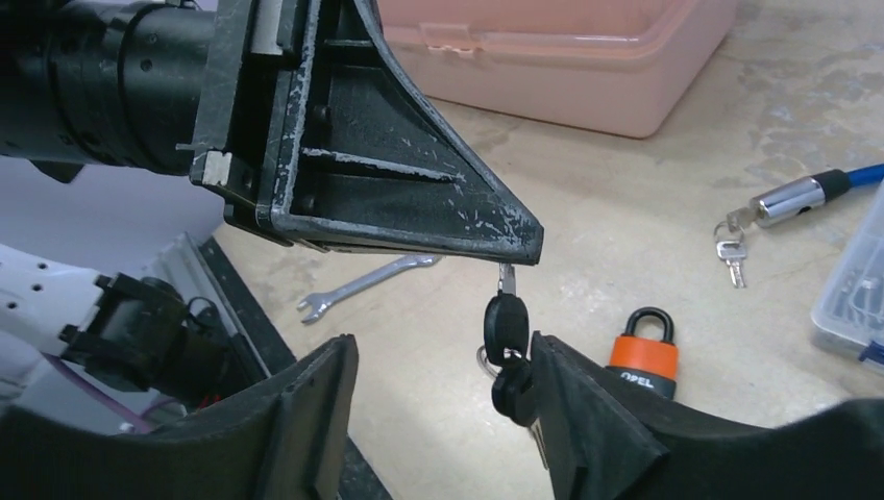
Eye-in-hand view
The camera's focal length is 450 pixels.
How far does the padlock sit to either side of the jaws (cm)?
right 13.4 cm
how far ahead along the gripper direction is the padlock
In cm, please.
7.7 cm
